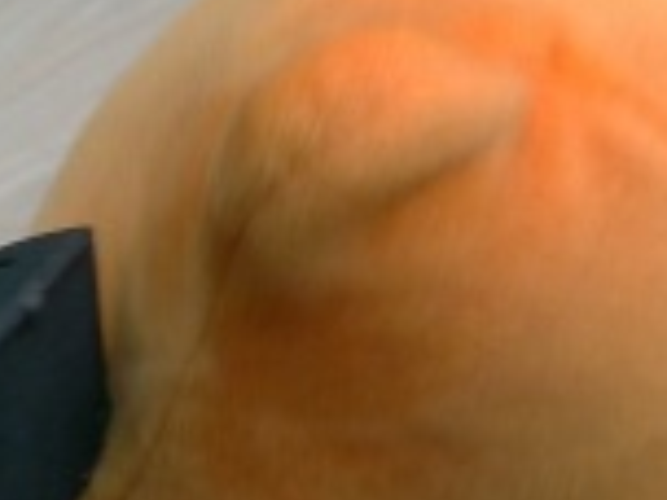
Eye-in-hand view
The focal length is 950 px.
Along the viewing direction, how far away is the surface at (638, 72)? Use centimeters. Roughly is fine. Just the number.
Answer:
8
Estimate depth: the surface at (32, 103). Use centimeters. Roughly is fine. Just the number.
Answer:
25
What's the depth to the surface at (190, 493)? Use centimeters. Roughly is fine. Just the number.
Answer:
8
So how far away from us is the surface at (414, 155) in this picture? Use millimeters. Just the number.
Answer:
74
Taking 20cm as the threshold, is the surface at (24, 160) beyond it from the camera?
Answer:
yes
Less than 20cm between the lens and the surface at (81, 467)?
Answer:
yes
